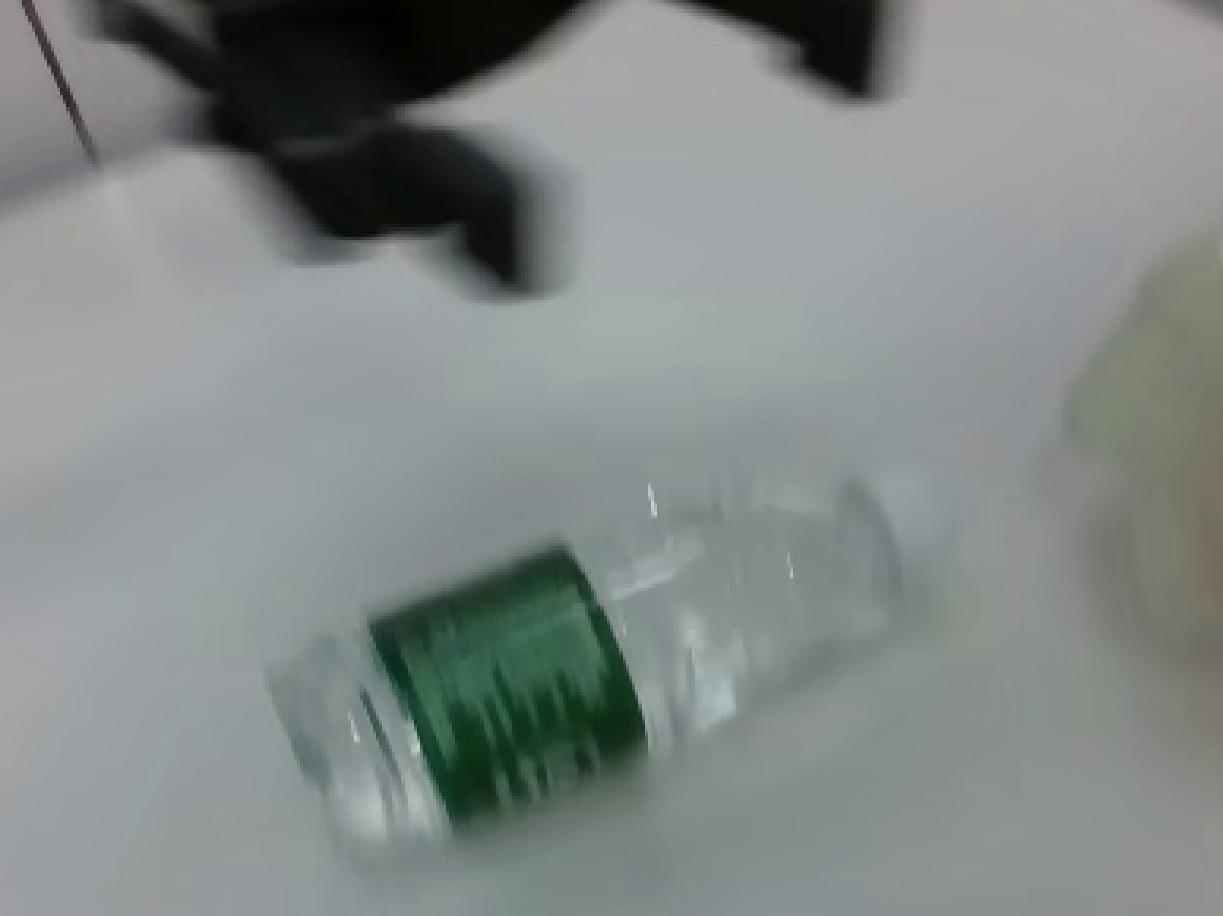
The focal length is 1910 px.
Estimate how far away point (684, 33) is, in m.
0.834
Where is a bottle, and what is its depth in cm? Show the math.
Pixel: (614, 645)
Edge pixels: (310, 779), (926, 501)
Size in pixels = √((926 - 310)² + (779 - 501)²) = 676 px
Actual size ≈ 17.3 cm
Depth = focal length × actual size / size in pixels = 1910 × 17.3 / 676 = 48.9 cm
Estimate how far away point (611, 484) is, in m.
0.596
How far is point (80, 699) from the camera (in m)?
0.569
